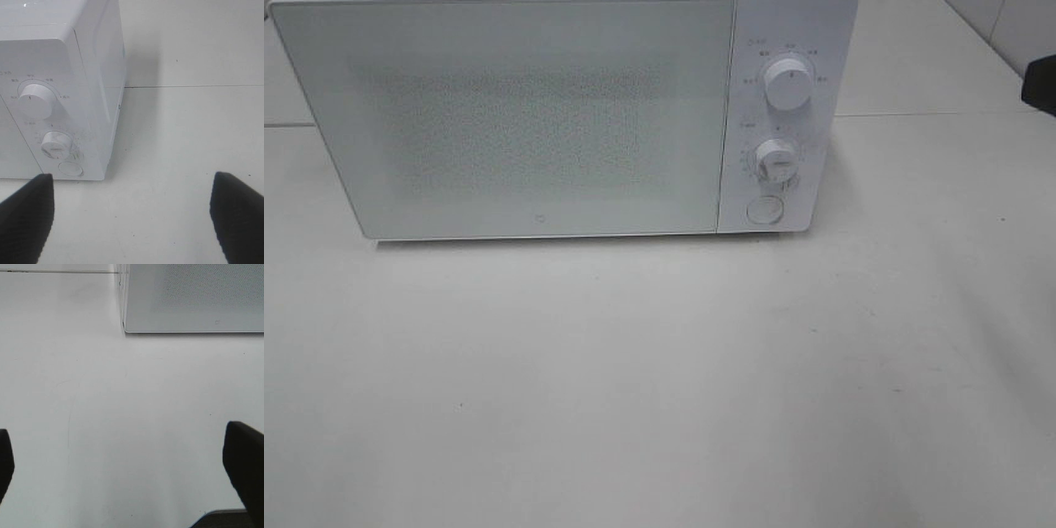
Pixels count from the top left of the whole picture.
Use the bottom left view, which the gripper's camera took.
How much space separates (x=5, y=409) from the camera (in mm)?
402

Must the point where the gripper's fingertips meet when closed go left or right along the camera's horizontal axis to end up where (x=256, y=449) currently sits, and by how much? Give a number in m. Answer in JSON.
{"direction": "right", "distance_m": 0.050}

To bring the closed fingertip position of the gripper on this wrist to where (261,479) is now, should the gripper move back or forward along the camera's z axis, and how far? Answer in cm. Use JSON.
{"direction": "back", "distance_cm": 2.3}

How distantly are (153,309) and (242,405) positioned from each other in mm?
219

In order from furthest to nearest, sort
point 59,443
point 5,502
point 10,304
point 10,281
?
point 10,281, point 10,304, point 59,443, point 5,502

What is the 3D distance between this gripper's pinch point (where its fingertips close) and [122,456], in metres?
0.250

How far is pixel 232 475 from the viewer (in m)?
0.121

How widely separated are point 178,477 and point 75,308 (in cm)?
41.3

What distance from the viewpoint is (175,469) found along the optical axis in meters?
0.360

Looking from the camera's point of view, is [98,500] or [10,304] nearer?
[98,500]

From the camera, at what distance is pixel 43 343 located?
50.3cm

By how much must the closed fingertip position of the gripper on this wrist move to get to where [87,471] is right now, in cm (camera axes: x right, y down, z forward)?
(-5.1, 7.0, 22.7)

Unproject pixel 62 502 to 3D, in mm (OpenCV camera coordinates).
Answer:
(-82, 125, 323)

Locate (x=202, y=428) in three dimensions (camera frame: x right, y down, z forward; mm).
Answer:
(102, 47, 402)

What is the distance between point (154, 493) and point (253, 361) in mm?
306

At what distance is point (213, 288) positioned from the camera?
0.458 metres

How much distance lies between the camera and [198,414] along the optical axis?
41.6 centimetres

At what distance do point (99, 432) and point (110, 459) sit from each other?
0.044 metres

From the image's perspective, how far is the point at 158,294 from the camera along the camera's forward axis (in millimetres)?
458

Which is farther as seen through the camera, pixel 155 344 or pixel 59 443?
pixel 155 344

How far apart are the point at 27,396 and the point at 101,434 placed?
0.135m

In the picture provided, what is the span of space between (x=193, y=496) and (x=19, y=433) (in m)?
0.244

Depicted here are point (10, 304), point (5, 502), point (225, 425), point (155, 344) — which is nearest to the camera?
point (5, 502)

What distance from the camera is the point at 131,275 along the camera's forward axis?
426mm

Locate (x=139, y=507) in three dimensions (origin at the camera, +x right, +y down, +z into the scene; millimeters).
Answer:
(8, 130, 326)

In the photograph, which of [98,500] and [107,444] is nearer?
[98,500]

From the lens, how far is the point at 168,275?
17.01 inches
